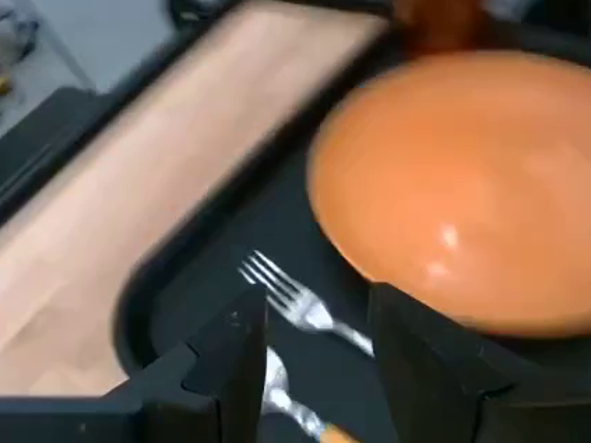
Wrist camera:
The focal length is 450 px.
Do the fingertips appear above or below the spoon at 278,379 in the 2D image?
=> above
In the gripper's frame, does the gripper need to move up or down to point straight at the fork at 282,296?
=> down
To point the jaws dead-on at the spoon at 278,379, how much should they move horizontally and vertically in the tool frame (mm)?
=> 11 mm left, 136 mm down
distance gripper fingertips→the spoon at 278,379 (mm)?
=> 202 mm
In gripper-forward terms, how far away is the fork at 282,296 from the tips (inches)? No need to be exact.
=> 8 in
